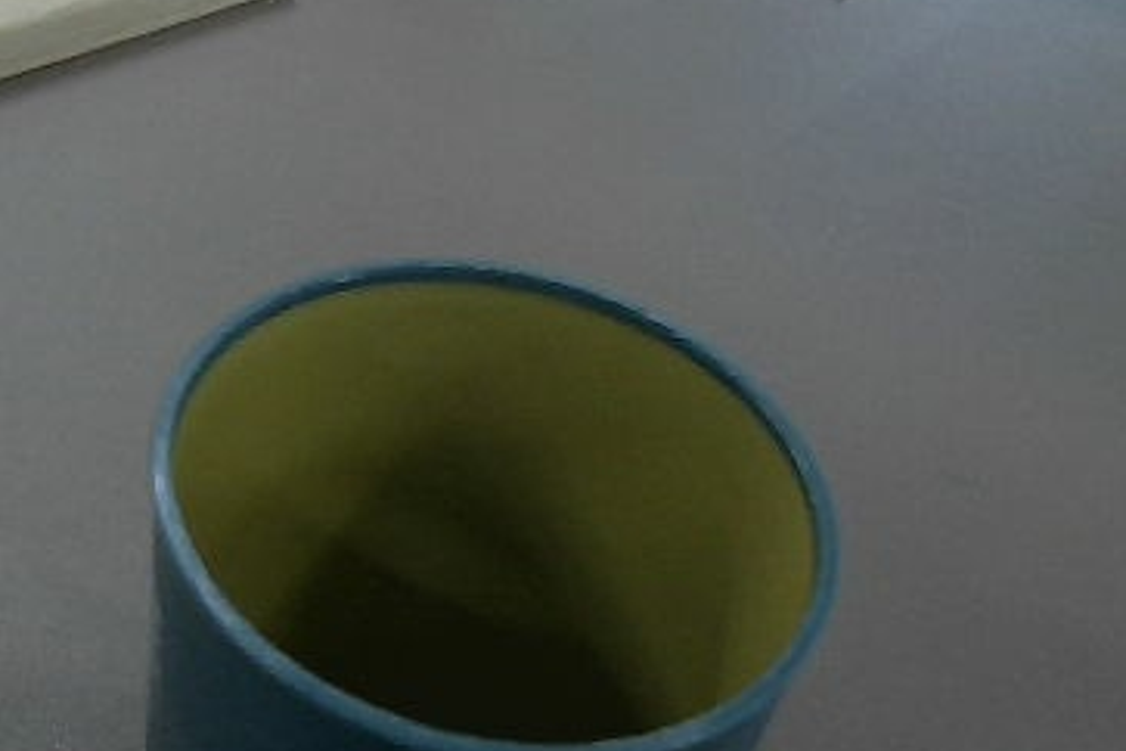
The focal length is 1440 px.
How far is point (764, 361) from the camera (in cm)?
36.2
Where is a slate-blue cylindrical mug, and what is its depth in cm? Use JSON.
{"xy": [494, 563], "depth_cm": 22.6}
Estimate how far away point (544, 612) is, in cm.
22.7
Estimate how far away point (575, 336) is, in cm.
20.2
